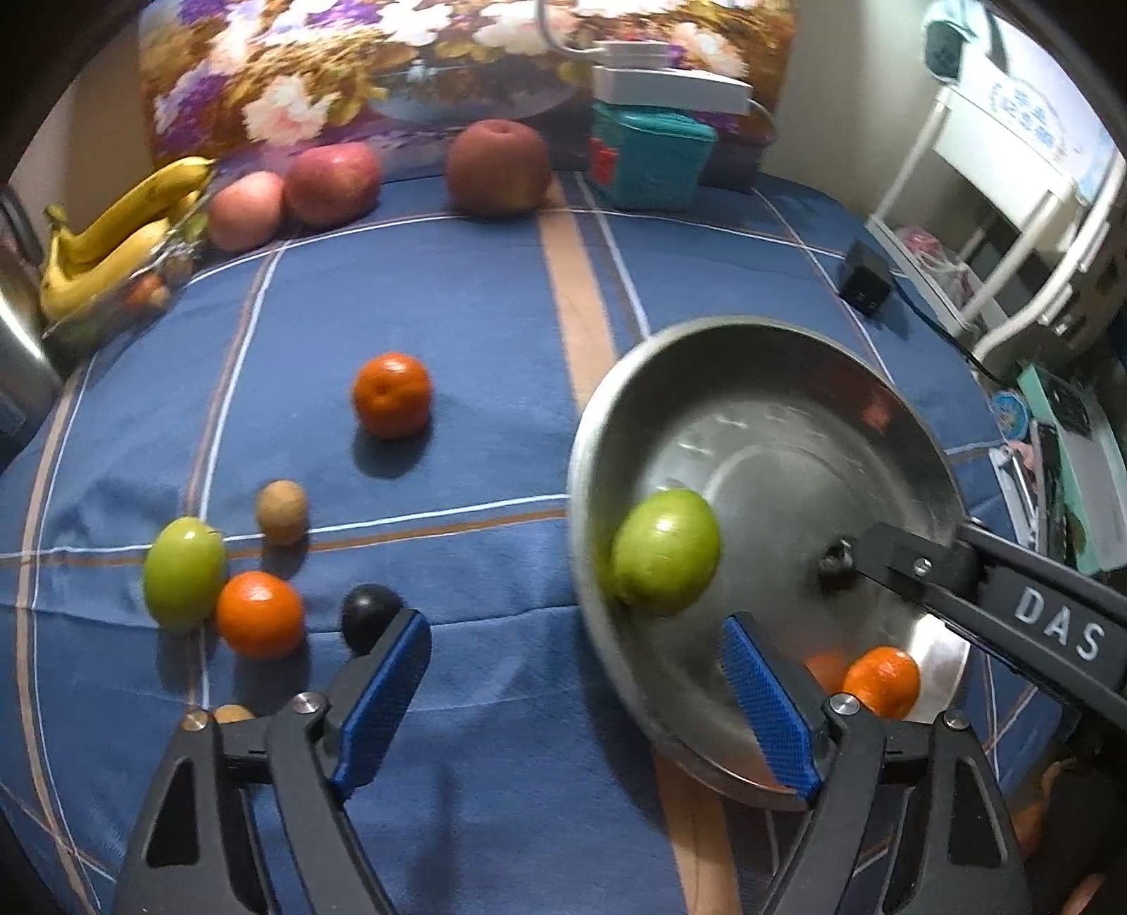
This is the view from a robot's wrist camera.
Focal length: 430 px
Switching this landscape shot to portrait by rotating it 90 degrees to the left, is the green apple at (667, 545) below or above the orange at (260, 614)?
above
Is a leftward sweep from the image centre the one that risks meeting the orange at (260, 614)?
yes
